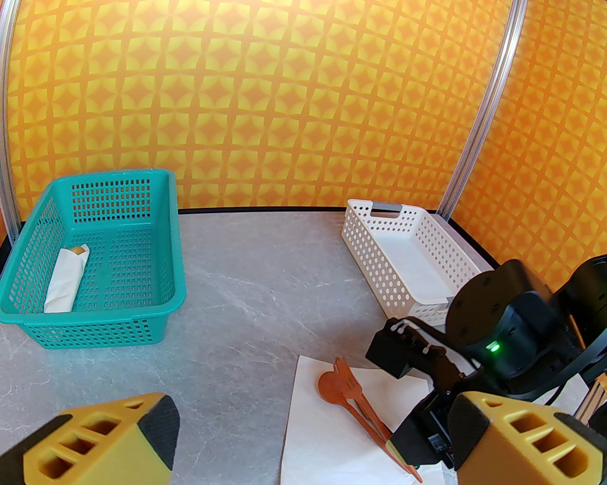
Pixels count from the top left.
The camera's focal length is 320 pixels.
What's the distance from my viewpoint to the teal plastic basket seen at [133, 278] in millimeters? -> 448 millimeters
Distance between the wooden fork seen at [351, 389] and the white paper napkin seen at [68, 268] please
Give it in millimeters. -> 453 millimeters
